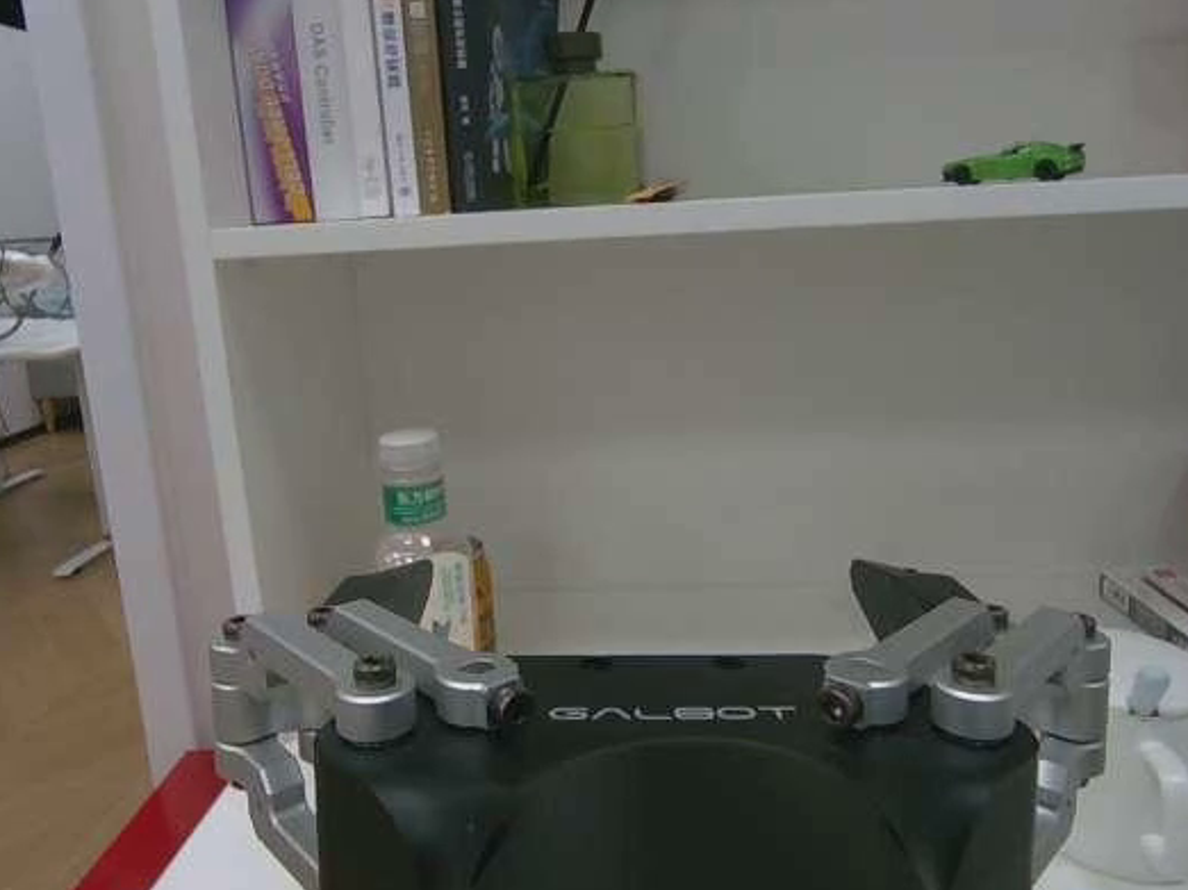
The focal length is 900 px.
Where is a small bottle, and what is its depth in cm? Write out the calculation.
Position in the image: (576, 114)
Edge pixels: (512, 123), (637, 115)
Size in the image = sqrt((637 - 512)^2 + (123 - 115)^2) = 125 px
Physical size: about 8.8 cm
Depth = focal length * physical size / size in the image = 900 * 8.8 / 125 = 63.4 cm
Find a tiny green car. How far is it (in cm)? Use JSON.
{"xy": [1027, 160], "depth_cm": 54.3}
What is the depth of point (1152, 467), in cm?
76.3
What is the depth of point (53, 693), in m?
2.16
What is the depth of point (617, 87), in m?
0.61
